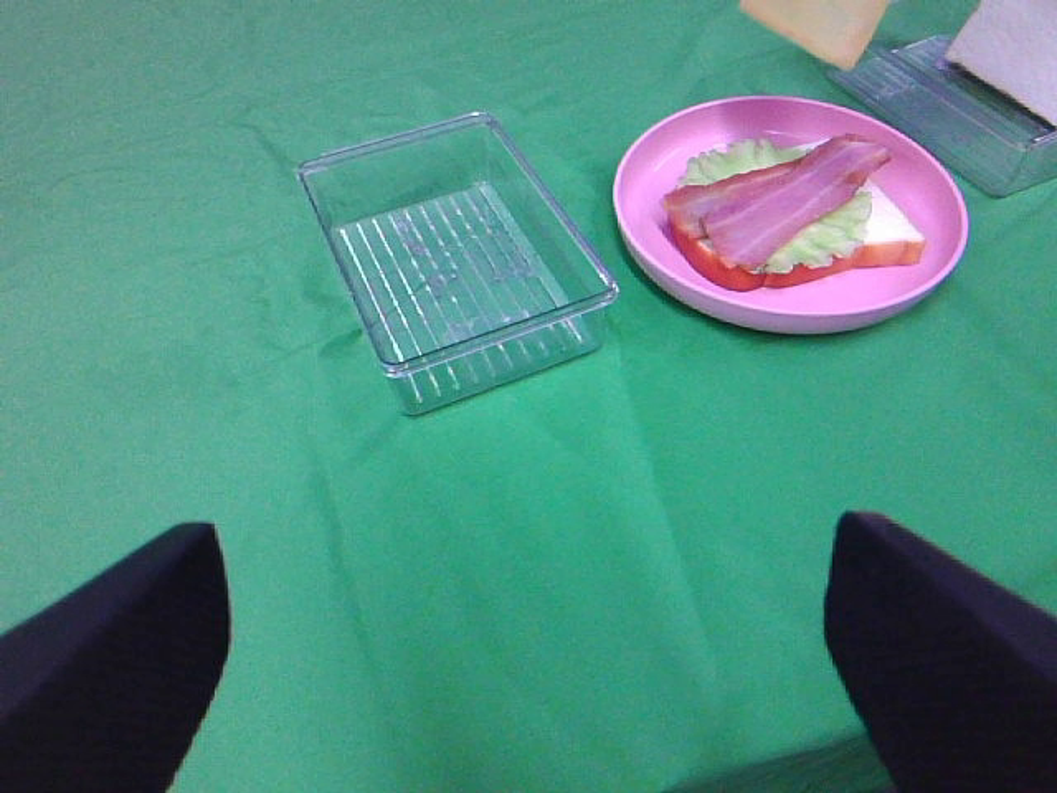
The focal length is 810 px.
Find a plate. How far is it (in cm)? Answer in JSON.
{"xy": [856, 298], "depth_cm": 47.9}
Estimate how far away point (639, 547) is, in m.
0.388
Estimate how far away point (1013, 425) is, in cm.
42.6
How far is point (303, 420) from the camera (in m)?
0.444
